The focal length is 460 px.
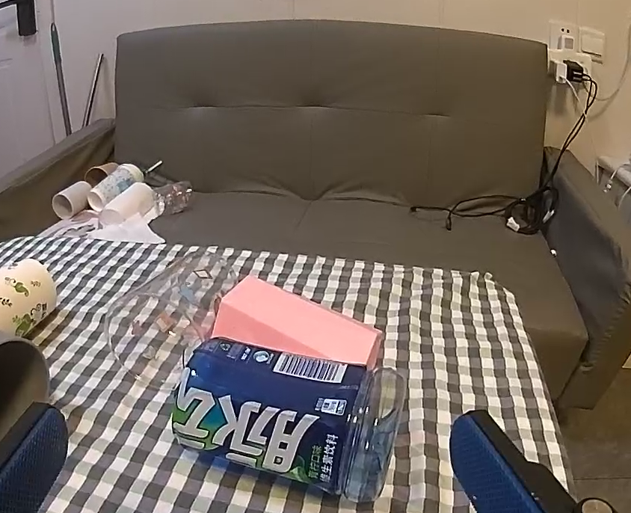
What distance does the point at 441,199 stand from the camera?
1.105m

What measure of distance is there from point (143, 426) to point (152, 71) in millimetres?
1133

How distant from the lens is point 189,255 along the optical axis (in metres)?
0.454

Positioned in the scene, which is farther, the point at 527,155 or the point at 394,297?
the point at 527,155

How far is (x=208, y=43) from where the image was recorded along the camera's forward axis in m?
1.097

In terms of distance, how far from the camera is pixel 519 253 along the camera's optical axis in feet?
3.012

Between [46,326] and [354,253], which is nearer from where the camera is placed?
[46,326]

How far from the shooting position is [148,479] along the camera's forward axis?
22.3 cm

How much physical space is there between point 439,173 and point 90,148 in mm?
929

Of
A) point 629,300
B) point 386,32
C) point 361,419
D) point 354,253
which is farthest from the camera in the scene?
point 386,32

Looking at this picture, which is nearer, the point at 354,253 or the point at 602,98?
the point at 354,253

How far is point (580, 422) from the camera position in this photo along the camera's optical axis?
881 millimetres

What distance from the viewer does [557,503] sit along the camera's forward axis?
0.224 ft

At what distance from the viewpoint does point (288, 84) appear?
3.598ft

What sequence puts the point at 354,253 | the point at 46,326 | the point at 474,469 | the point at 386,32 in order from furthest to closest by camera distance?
the point at 386,32 > the point at 354,253 > the point at 46,326 > the point at 474,469

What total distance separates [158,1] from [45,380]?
1.226m

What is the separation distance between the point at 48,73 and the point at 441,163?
1.272m

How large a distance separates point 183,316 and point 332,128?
2.757 ft

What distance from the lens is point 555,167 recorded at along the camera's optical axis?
3.289 ft

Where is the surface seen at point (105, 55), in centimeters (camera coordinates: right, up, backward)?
(-63.0, 63.3, -122.4)

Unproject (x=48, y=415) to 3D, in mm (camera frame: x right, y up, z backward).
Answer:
(-60, -36, -88)

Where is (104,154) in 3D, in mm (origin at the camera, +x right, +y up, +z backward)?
(-598, 300, -1200)

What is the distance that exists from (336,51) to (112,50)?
697mm
